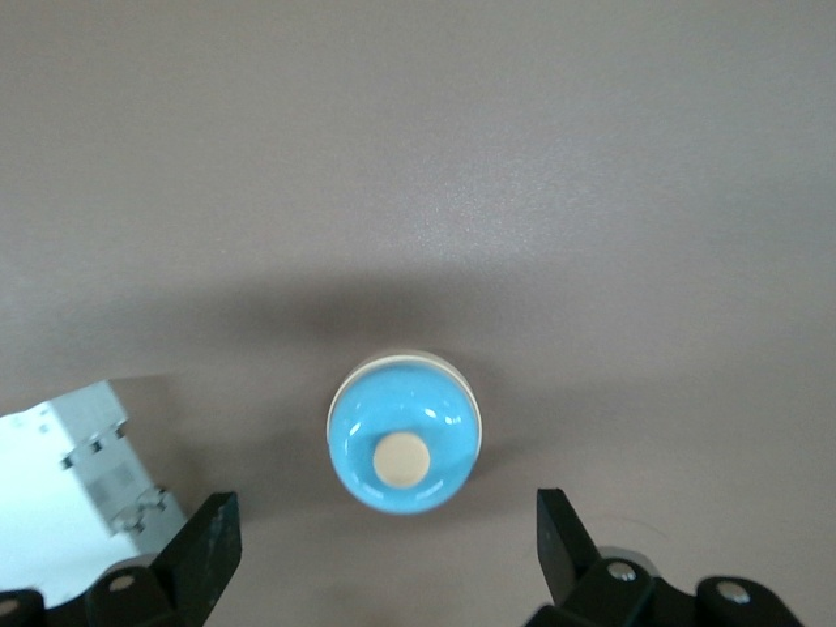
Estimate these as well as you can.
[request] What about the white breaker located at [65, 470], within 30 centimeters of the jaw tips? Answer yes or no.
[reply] yes
